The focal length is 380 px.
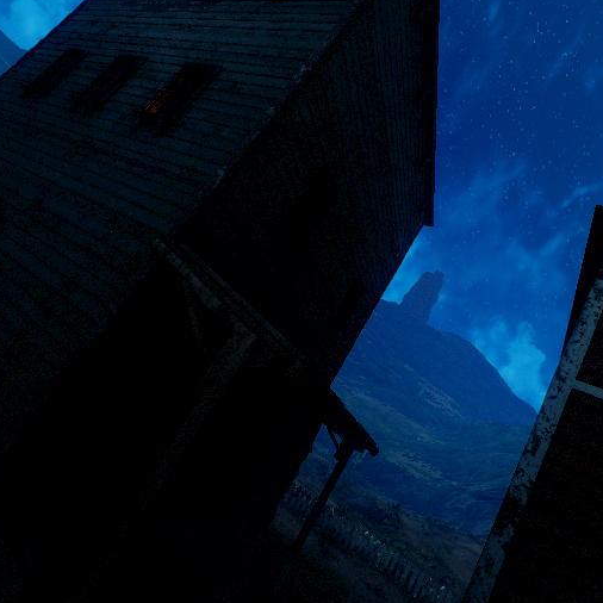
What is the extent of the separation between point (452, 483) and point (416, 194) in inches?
1888

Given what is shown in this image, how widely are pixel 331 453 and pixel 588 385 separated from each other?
54.3 m

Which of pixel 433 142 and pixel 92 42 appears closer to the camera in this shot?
pixel 92 42

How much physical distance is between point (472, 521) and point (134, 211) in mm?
43668

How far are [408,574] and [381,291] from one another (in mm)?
10974

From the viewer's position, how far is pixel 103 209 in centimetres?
526

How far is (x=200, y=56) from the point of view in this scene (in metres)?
6.41

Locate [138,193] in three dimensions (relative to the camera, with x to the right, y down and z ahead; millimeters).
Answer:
(-2266, -1506, 5187)

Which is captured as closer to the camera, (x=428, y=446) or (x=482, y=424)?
(x=428, y=446)

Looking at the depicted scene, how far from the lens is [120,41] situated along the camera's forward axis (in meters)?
7.64

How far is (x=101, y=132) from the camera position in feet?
20.4

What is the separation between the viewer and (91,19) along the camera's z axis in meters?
8.68

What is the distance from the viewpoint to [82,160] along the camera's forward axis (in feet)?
19.6

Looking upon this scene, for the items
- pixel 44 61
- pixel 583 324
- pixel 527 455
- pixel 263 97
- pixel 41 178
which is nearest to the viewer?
pixel 527 455

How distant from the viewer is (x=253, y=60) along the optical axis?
5.89 m

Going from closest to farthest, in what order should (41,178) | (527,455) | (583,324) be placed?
(527,455), (583,324), (41,178)

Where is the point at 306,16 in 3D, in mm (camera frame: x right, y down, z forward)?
(81, -4633, 6051)

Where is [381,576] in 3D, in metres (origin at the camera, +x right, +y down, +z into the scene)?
(2.88, 9.89, 14.17)

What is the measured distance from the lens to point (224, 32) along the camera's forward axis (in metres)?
6.59

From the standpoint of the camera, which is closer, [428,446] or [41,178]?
[41,178]

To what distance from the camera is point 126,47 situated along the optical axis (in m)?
7.45

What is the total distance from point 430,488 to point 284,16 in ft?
167

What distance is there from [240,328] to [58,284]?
2856 mm
